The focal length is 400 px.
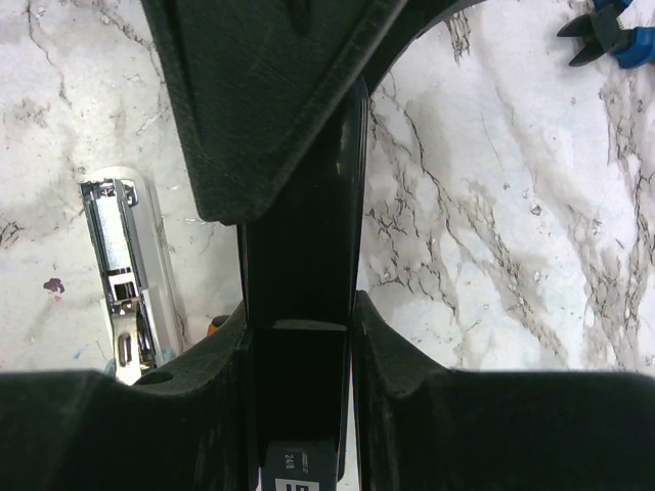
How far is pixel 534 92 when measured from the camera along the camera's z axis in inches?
9.80

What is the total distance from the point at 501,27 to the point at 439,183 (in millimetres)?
106

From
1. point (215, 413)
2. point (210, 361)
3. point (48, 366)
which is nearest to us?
point (215, 413)

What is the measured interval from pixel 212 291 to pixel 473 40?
214 mm

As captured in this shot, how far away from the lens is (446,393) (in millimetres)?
33

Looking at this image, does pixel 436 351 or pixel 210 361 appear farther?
pixel 436 351

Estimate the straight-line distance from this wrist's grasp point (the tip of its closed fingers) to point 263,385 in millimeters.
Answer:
55

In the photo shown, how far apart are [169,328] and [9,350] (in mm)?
80

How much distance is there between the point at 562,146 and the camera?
0.828 feet

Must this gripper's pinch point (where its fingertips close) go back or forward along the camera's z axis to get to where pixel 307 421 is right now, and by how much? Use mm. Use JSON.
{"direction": "back", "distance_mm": 43}

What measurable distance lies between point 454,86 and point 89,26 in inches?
7.99

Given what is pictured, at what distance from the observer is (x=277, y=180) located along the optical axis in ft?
0.233

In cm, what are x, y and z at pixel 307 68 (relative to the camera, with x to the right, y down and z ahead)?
(-0.4, -2.9, 6.5)

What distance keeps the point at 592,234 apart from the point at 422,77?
149mm

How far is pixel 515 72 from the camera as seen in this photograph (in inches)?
9.70

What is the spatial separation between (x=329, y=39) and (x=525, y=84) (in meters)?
0.231

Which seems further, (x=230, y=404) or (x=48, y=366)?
(x=48, y=366)

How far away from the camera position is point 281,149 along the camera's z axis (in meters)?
0.069

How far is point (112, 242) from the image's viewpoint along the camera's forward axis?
18.4 cm

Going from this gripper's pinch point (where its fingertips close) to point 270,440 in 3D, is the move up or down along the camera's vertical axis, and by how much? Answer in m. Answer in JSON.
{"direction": "down", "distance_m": 0.032}

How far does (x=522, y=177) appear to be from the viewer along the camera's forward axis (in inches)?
9.75

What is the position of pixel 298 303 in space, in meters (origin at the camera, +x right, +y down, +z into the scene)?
(-0.007, 0.012, 0.090)

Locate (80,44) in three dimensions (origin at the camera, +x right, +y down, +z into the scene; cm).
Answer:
(-12.9, -10.5, 20.4)

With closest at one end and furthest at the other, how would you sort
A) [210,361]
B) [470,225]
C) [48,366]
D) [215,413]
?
1. [215,413]
2. [210,361]
3. [48,366]
4. [470,225]

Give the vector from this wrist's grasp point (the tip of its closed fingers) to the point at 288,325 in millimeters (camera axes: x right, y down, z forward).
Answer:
(-4, -2, -57)

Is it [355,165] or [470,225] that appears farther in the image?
[470,225]

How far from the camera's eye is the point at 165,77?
0.066m
